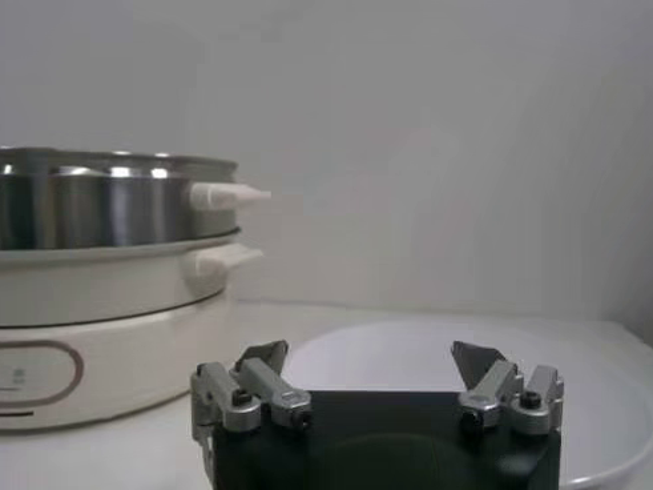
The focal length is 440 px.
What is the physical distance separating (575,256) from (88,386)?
2.130ft

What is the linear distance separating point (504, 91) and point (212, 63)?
0.464 meters

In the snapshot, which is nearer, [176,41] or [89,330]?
[89,330]

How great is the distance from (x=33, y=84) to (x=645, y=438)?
0.980 metres

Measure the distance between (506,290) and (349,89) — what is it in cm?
40.1

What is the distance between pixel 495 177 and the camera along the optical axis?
0.652 m

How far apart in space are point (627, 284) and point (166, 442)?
2.169 ft

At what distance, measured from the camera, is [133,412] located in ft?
1.286

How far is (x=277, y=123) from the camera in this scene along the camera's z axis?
709 mm

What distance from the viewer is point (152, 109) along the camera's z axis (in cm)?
75.1

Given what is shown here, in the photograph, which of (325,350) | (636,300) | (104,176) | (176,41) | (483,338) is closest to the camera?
(104,176)

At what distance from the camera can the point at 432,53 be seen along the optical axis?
0.644 metres

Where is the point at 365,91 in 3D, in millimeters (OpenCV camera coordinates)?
(61, -238, 673)

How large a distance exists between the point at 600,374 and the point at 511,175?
1.103 ft

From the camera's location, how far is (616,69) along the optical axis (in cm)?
59.7

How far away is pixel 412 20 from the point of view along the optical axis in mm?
644

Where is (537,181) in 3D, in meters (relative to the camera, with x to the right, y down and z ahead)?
(0.321, -0.096, 0.641)

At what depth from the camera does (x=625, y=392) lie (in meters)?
0.352

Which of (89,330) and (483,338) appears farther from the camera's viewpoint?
(483,338)

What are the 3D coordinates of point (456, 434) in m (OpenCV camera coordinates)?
(0.043, 0.062, 0.139)

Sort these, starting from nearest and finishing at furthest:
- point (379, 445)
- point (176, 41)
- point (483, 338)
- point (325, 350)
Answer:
point (379, 445)
point (325, 350)
point (483, 338)
point (176, 41)

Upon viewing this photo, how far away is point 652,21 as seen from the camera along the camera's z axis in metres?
0.579

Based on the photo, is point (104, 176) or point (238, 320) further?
point (238, 320)
